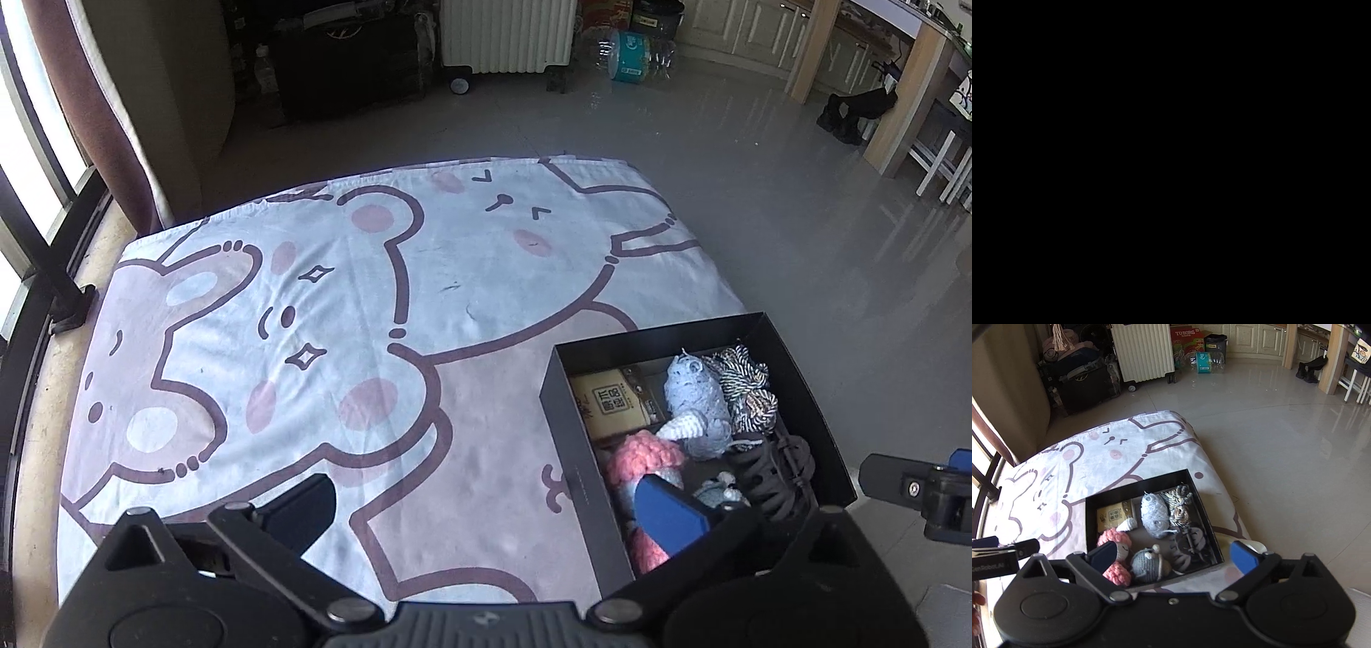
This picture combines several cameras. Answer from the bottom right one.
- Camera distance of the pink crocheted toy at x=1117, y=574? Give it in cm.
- Relative to the camera, the pink crocheted toy at x=1117, y=574 sits at a depth of 23.6 cm.
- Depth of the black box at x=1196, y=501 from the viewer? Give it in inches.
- From the lens, the black box at x=1196, y=501 is about 12.4 in away.
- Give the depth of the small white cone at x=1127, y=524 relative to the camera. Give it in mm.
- The camera sees the small white cone at x=1127, y=524 at a depth of 279 mm.
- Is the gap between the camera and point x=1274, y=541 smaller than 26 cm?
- No
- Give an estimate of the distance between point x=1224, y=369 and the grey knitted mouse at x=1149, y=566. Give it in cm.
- The vector from point x=1224, y=369 to the grey knitted mouse at x=1149, y=566 has a length of 141.2 cm.
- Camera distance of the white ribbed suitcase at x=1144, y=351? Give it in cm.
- From the lens, the white ribbed suitcase at x=1144, y=351 is about 85.8 cm away.
